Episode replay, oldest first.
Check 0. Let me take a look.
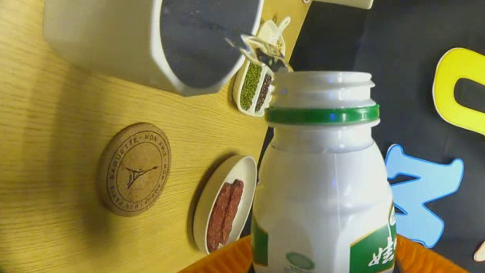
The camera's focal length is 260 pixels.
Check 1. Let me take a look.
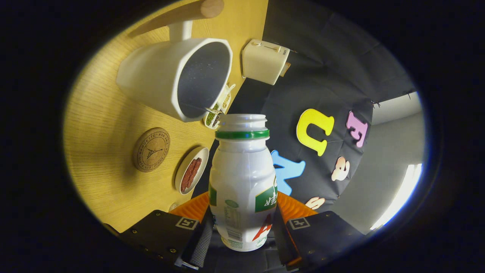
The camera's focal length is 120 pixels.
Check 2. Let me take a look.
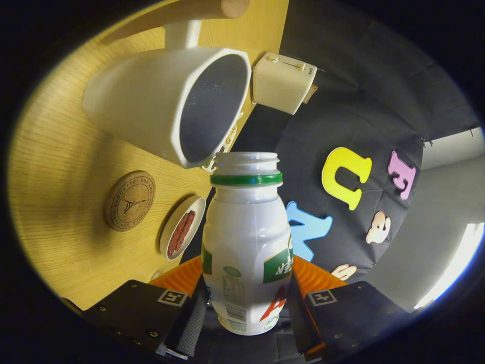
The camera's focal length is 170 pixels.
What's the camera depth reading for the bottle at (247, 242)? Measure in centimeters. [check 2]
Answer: 7.7cm
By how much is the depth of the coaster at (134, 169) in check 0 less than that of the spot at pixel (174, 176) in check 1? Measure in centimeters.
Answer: 8.1cm
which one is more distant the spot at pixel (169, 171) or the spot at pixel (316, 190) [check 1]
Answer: the spot at pixel (316, 190)
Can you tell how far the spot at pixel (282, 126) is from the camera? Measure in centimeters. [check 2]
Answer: 69.3cm
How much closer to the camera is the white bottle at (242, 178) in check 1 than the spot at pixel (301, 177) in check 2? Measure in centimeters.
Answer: 61.8cm
